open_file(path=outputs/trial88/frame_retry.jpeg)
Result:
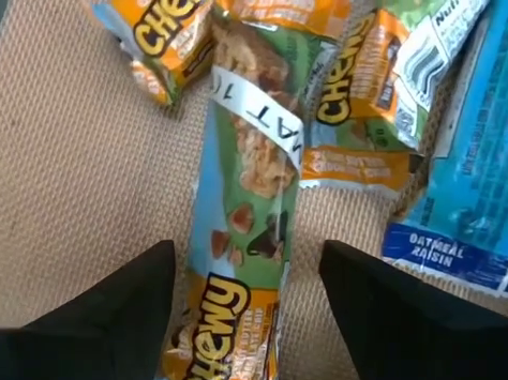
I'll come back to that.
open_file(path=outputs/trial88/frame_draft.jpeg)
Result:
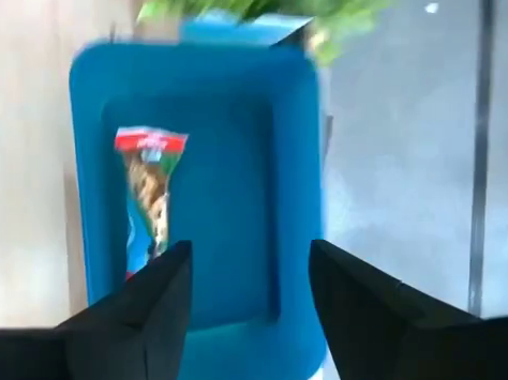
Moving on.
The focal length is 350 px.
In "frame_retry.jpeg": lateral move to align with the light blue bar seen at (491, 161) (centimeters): 6.3 right
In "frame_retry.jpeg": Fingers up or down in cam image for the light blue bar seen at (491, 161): up
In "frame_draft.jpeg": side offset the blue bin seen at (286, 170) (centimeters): 3.5 right
